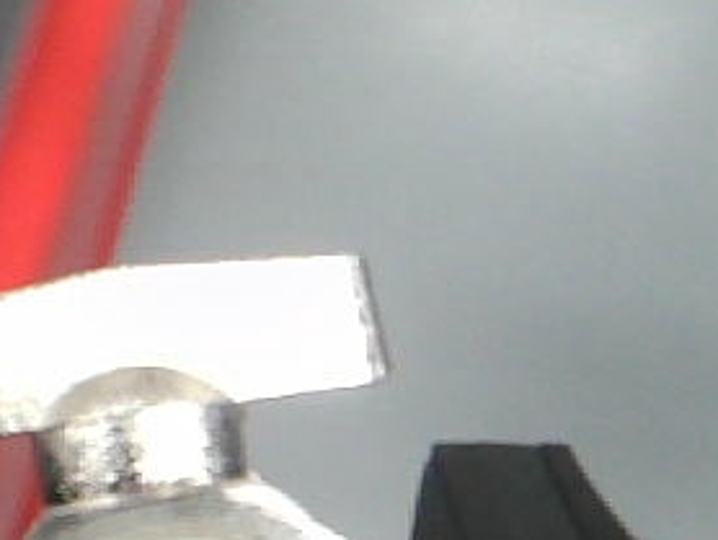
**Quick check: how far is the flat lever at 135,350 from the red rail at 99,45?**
0.37 m

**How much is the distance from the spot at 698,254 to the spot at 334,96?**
0.40 m

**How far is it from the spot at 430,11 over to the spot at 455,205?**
0.23 m

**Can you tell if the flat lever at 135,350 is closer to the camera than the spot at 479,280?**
yes

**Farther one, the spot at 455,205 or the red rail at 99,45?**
the spot at 455,205

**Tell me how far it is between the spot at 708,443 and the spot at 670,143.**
0.31 m

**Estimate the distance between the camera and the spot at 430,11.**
1.43 m

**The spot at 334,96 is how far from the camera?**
1.40 m

